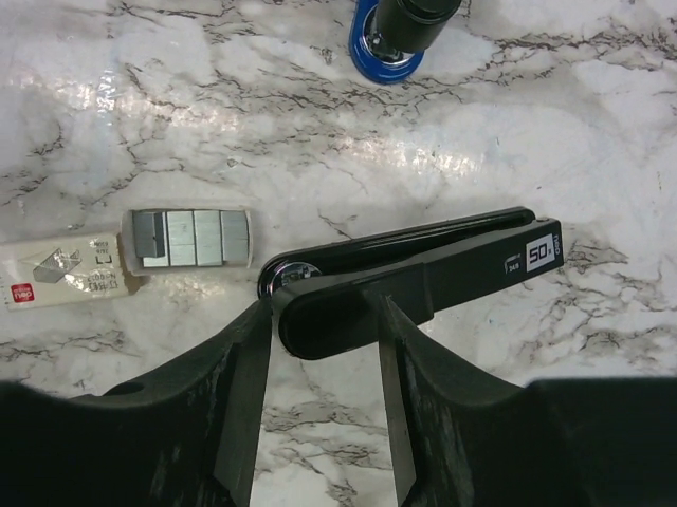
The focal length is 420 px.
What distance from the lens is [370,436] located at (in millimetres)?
244

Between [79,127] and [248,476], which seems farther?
[79,127]

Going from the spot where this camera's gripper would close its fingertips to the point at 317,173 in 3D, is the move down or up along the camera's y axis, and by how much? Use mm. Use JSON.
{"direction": "up", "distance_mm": 61}

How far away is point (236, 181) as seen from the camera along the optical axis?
0.678ft

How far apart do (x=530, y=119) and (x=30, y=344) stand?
28.5 cm

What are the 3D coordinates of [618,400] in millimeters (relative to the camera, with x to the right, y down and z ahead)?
(22, 12, 33)

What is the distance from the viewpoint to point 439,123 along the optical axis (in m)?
0.215

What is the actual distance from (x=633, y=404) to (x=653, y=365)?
294 mm

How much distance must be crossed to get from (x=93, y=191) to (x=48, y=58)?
61 millimetres

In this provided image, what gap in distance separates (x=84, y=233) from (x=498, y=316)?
0.724 ft

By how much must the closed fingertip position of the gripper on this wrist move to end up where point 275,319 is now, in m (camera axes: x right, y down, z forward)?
(-0.018, 0.003, 0.000)

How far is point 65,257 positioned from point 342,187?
13.4cm

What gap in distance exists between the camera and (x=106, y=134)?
7.66 inches

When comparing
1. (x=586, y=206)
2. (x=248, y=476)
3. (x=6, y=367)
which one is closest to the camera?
(x=248, y=476)

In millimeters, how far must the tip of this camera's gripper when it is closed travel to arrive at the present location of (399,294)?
31

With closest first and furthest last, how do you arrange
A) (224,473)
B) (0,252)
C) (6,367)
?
1. (224,473)
2. (0,252)
3. (6,367)

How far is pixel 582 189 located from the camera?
0.233 meters

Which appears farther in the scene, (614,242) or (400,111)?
(614,242)

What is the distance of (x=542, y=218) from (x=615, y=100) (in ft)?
0.244

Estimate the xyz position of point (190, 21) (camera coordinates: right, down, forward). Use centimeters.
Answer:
(-7.0, -10.9, 19.1)

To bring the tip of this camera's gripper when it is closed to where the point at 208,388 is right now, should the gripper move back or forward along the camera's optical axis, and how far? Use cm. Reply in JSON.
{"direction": "back", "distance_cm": 7.2}

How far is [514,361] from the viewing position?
24.7cm

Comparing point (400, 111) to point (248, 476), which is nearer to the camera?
point (248, 476)

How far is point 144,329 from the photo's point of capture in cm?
21.4

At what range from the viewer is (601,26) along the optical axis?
0.217 meters

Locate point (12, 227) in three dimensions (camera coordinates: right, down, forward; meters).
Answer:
(-0.158, -0.013, 0.196)

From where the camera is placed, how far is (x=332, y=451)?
0.242 m
